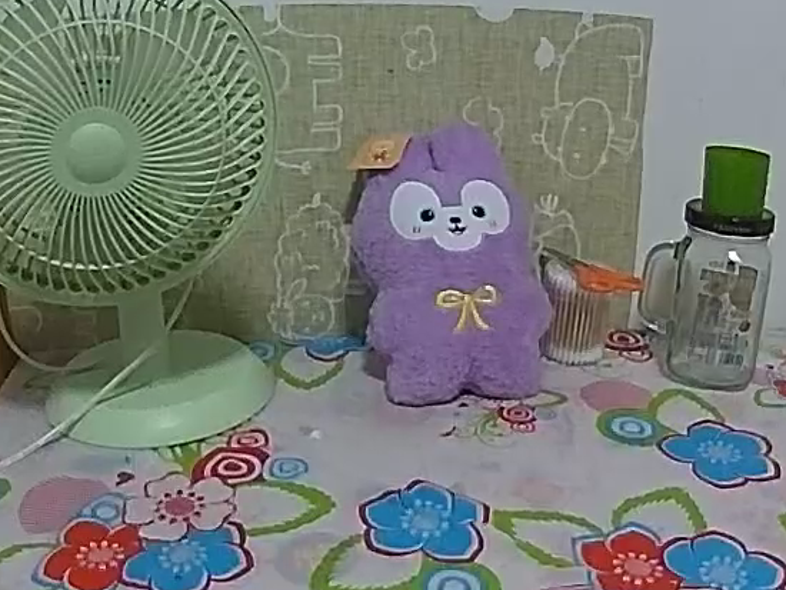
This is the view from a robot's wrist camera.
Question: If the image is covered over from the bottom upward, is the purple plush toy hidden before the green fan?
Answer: yes

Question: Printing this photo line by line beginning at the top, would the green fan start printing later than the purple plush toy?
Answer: no

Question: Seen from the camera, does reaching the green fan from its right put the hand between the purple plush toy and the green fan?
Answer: yes

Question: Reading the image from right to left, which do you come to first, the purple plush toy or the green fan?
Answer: the purple plush toy

